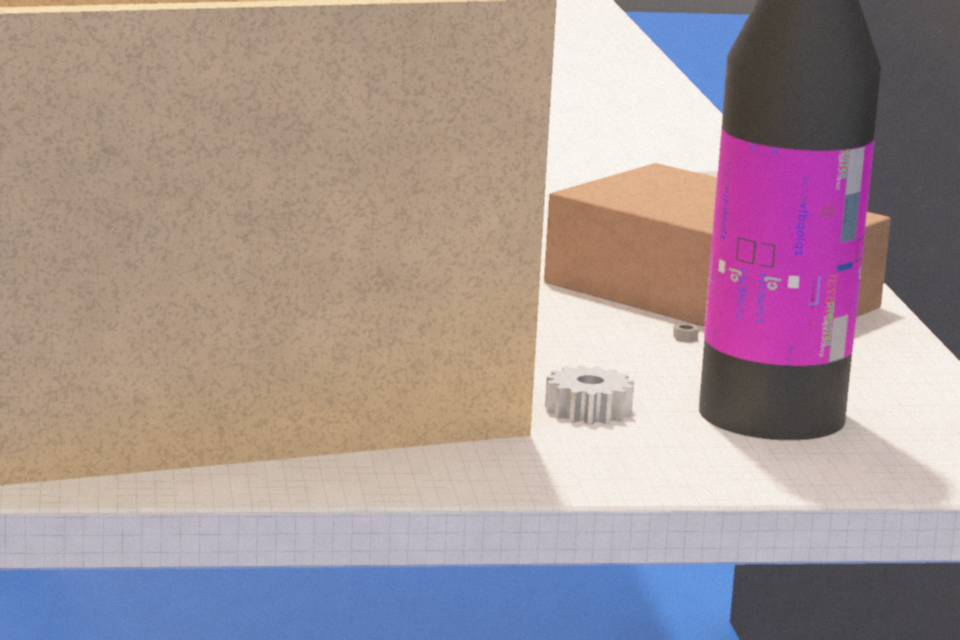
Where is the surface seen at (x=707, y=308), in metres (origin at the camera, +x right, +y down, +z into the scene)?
(0.116, -0.006, 1.315)

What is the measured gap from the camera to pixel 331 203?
1209 millimetres

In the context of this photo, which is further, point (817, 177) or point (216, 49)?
point (817, 177)

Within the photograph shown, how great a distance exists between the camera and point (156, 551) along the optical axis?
3.862 ft

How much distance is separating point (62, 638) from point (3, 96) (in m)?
1.634

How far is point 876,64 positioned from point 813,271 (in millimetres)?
106

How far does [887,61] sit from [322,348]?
114.8 centimetres

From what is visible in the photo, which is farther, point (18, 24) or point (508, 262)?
point (508, 262)

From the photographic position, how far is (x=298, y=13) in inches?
46.22

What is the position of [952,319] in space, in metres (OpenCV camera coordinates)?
(0.382, 0.000, 2.090)

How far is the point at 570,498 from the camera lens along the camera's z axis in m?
1.210

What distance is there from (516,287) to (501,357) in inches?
1.42

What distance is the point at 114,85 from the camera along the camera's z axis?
45.34 inches

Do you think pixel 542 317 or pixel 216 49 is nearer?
pixel 216 49

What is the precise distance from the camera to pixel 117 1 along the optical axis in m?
1.542

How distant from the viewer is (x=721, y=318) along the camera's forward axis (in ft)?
4.260

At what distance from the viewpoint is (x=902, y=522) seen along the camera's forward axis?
122.5 cm

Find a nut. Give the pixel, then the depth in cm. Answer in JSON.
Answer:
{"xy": [685, 332], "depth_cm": 144.1}
